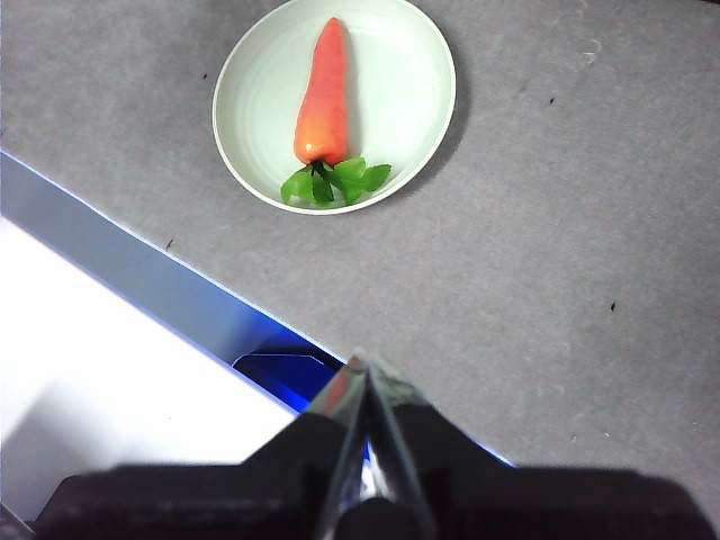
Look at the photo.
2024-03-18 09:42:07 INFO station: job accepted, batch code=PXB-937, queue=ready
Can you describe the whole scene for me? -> A pale round dish sits on a grey, speckled surface and holds an orange carrot-shaped item with green leaves. At the lower left is a white area with a grey and blue edge. Dark gripper parts cover the bottom of the view.
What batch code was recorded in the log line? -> The batch code is PXB-937.
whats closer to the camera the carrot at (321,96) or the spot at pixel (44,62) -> the carrot at (321,96)
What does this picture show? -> It shows an orange carrot-like item with green leaves lying on a pale round plate on a grey surface, with a dark gripper at the bottom edge.
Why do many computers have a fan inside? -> The fan moves air through the computer to keep its parts from overheating.
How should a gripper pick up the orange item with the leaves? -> Close gently across the middle of its orange body, keeping clear of the leaves.
